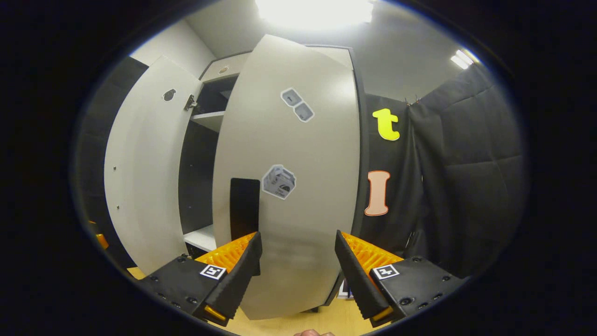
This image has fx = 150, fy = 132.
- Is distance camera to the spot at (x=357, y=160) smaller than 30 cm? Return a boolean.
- true
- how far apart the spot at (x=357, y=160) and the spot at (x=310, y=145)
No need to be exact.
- roughly 9 cm
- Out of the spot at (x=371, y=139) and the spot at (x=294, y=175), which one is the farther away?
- the spot at (x=371, y=139)
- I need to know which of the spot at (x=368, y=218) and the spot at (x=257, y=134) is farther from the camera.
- the spot at (x=368, y=218)
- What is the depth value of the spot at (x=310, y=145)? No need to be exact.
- roughly 25 cm
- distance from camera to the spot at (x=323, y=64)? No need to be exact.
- roughly 28 cm
